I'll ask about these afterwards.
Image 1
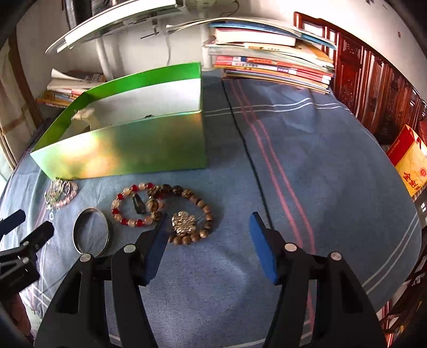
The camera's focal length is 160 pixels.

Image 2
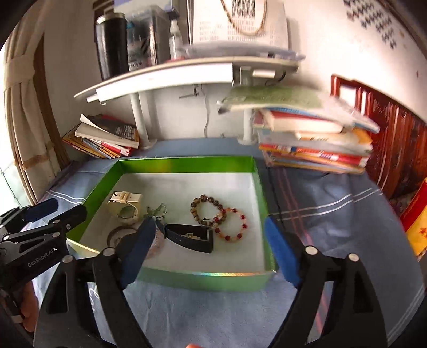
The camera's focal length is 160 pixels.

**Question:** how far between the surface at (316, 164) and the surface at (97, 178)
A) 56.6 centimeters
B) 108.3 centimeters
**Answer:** A

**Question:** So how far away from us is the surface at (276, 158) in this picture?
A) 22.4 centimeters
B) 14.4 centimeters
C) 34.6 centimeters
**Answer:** C

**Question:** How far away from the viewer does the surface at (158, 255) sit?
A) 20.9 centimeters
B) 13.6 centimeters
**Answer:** A

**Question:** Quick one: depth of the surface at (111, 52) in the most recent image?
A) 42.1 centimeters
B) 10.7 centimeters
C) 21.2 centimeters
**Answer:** C

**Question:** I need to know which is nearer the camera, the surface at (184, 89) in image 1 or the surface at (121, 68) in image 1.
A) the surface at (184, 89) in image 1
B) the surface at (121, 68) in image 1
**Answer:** A

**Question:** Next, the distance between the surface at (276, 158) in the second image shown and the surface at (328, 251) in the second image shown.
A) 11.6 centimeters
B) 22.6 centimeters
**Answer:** B

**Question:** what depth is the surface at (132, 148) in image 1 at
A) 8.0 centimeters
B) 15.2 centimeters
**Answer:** B

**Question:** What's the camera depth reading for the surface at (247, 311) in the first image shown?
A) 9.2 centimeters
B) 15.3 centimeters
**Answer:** A

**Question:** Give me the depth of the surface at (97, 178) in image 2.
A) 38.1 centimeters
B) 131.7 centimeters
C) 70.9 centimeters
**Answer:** A

